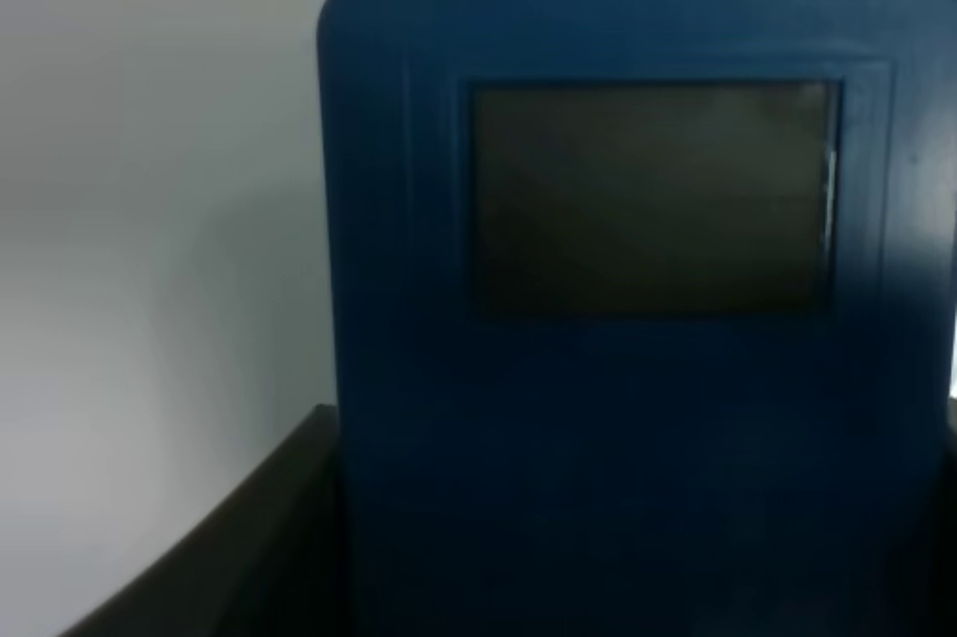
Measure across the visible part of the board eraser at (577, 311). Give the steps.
Real size ≈ 5.7 cm
Edges: (335, 311), (954, 311)
Size in pixels = 954 - 335 = 619 px
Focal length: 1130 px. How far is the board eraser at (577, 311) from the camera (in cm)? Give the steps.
Distance = focal length · real size / size in pixels = 1130 · 5.7 / 619 = 10.4 cm
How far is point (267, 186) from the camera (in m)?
0.178
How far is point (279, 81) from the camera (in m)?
0.176
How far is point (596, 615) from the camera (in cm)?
11.0
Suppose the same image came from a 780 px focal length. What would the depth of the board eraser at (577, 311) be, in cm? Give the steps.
Distance = focal length · real size / size in pixels = 780 · 5.7 / 619 = 7.2 cm
